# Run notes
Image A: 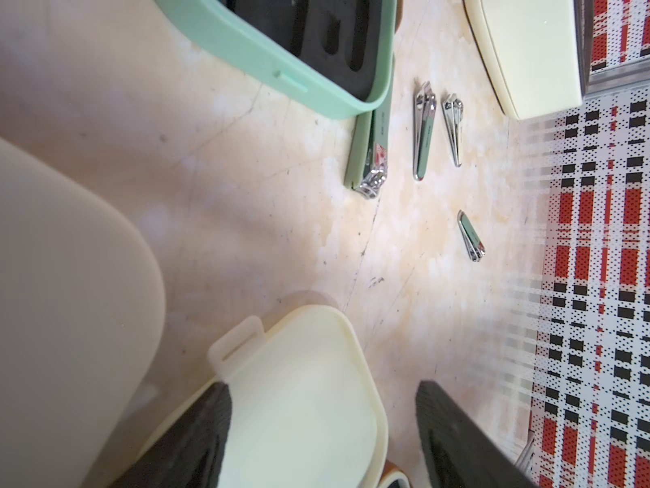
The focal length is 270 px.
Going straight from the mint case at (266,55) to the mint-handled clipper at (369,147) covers 2.6in.
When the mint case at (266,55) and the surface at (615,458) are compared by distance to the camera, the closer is the mint case at (266,55).
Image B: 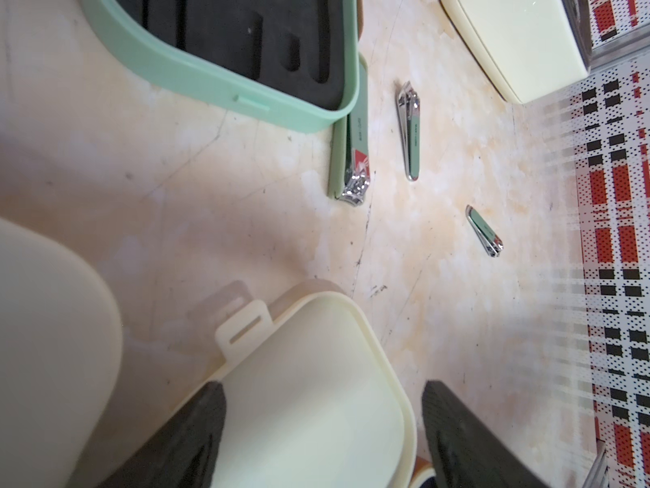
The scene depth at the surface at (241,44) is 4.0in.
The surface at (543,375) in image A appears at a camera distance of 24.9in.
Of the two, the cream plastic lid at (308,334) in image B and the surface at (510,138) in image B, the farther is the surface at (510,138) in image B.
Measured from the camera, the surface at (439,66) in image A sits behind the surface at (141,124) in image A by 5.2in.
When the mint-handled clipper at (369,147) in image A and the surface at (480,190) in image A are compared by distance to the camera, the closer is the mint-handled clipper at (369,147) in image A.
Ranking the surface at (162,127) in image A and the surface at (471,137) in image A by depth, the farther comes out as the surface at (471,137) in image A.
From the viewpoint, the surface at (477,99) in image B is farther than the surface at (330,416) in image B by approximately 5.7in.
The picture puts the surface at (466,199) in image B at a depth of 9.4in.
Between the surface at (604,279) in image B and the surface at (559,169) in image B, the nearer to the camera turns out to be the surface at (559,169) in image B.
